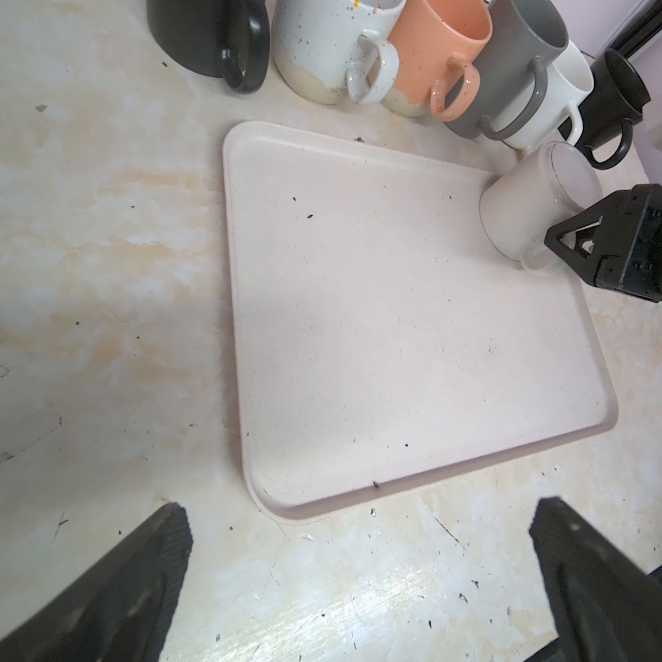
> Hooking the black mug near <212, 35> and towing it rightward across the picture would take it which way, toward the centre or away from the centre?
toward the centre
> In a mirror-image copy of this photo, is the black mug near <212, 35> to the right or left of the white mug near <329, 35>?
right
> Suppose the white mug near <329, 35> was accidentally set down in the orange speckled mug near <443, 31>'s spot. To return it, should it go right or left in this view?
left
